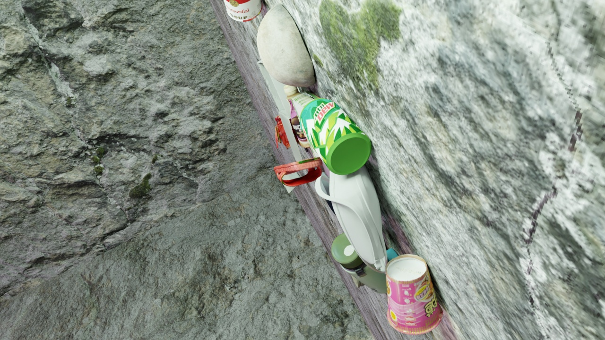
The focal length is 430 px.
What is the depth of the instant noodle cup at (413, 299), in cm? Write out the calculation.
Edge pixels: (412, 254), (412, 334)
Physical size across the view ≈ 14.0 cm
Size in the image = 334 − 254 = 80 px
Depth = focal length × physical size ÷ size in the image = 430 × 14.0 ÷ 80 = 75.2 cm
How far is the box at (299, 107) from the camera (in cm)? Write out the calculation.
Edge pixels: (298, 92), (328, 174)
Physical size across the view ≈ 20.0 cm
Size in the image = √((328 − 298)² + (174 − 92)²) = 87 px
Depth = focal length × physical size ÷ size in the image = 430 × 20.0 ÷ 87 = 98.9 cm
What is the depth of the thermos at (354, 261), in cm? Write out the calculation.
Edge pixels: (333, 240), (386, 293)
Physical size across the view ≈ 16.0 cm
Size in the image = √((386 − 333)² + (293 − 240)²) = 75 px
Depth = focal length × physical size ÷ size in the image = 430 × 16.0 ÷ 75 = 91.7 cm
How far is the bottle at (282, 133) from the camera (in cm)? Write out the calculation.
Edge pixels: (276, 116), (287, 148)
Physical size across the view ≈ 10.8 cm
Size in the image = √((287 − 276)² + (148 − 116)²) = 34 px
Depth = focal length × physical size ÷ size in the image = 430 × 10.8 ÷ 34 = 136.6 cm
